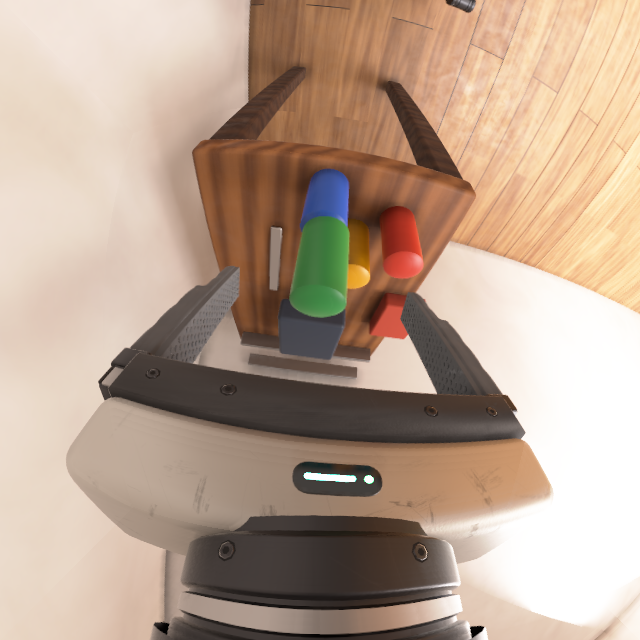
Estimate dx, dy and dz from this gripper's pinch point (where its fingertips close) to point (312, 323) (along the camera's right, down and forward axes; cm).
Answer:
(-1.6, 2.7, 31.4)

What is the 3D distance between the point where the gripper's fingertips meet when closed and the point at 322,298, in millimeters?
31

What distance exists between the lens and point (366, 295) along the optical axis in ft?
1.807

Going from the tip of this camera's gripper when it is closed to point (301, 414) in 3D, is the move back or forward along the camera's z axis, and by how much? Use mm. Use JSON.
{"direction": "back", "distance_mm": 140}

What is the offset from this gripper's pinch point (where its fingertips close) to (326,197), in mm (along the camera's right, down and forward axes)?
(5, -114, 76)

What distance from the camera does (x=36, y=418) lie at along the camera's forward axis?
0.214m

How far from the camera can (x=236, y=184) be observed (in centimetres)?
34.5

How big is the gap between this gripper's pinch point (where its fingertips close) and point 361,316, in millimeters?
426

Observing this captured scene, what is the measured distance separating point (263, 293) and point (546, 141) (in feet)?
4.270

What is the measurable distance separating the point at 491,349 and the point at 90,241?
1.344 meters

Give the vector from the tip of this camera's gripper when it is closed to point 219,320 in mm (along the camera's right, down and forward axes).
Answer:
(-65, 21, -41)

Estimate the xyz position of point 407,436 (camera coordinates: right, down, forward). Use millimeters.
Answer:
(23, 30, 65)

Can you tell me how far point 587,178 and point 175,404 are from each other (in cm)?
168.3

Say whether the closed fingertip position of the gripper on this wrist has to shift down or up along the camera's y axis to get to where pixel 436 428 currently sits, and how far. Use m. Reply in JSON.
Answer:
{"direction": "down", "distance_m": 0.050}

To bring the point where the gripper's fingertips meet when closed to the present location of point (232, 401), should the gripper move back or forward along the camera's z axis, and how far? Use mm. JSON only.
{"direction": "back", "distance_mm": 140}

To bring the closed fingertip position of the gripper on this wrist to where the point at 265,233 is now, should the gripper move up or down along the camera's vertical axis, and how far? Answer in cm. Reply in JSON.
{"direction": "up", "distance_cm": 12.0}

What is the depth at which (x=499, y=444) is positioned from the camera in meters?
0.062

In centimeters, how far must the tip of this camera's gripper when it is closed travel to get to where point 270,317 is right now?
47.7

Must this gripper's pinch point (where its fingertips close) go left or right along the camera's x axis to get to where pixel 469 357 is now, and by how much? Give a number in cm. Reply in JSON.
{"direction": "right", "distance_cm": 7.4}

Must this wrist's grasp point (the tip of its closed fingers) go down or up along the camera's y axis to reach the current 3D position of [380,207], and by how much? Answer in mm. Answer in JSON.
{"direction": "up", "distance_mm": 138}
